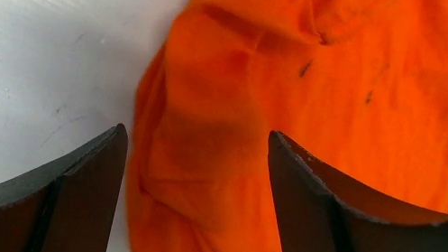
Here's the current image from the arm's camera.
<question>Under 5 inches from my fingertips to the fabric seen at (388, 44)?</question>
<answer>no</answer>
